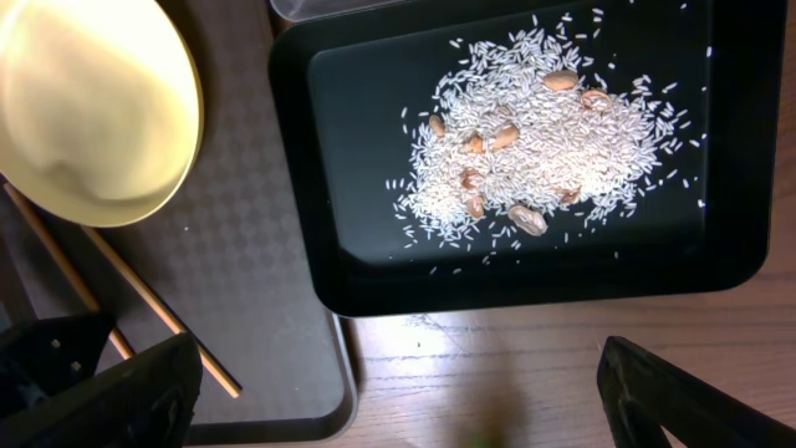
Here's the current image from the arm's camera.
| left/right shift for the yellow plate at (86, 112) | left by 23.4 centimetres |
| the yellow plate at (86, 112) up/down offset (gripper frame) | up by 2.1 centimetres |
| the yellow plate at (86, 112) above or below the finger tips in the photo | above |
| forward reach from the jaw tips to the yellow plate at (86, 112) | 23.5 centimetres |
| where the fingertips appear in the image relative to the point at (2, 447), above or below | above |
